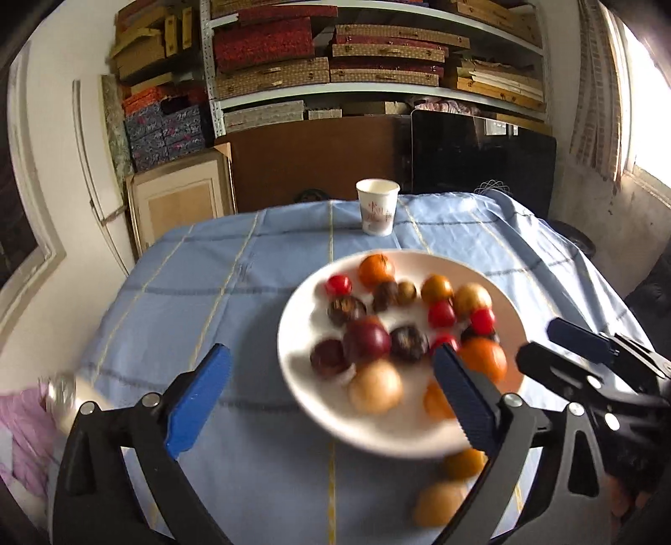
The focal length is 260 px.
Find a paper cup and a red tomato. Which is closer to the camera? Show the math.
Paper cup: at (378, 193), depth: about 38.6 cm
Red tomato: at (441, 313), depth: about 24.9 cm
Compare the depths: 24.9 < 38.6
Closer to the camera: red tomato
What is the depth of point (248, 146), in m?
1.074
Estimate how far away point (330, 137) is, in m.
1.078
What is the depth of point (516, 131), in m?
0.937
